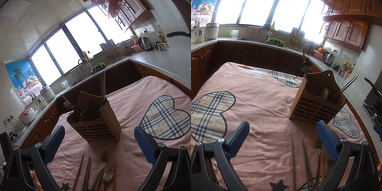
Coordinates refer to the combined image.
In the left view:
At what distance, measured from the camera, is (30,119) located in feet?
3.552

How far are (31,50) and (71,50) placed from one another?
127.0 centimetres

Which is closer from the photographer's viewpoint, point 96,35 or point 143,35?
point 143,35

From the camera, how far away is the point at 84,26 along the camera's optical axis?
1.622 meters

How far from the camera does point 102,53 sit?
5.476ft

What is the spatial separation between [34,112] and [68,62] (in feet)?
4.607

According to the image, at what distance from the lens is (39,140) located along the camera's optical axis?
92.6 cm

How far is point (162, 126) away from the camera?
0.683 ft

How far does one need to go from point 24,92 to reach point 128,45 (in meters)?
2.408

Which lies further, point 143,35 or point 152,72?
point 143,35

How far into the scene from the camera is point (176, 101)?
235 mm

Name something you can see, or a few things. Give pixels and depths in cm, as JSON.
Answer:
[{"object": "pink cloth", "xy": [133, 95], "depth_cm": 44.5}, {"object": "wooden holder", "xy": [95, 121], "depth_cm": 24.9}]

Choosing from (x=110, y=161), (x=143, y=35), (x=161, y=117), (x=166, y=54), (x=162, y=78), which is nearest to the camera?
(x=110, y=161)

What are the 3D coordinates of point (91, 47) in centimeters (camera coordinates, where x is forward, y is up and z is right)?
(183.1, 107.1, -10.1)

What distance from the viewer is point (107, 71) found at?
1.294 metres

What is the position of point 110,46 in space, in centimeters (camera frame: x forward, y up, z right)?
(146.5, 89.5, 26.2)

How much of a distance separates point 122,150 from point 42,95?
6.019 ft

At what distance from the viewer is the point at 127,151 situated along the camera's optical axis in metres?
0.217
